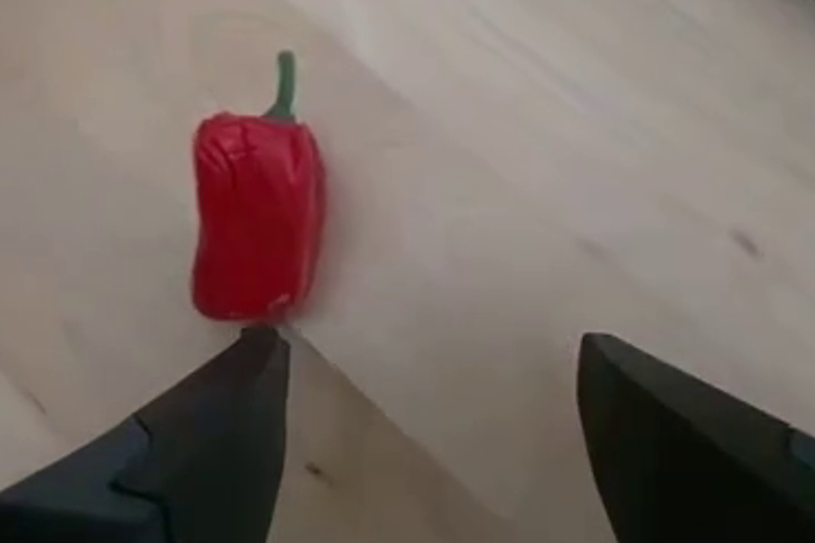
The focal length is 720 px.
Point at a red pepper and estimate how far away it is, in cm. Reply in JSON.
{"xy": [255, 151], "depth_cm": 11.7}
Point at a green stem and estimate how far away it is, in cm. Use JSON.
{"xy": [286, 67], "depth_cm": 14.5}
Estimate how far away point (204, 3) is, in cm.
15.0
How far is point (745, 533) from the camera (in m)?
0.068
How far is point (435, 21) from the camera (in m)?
0.143
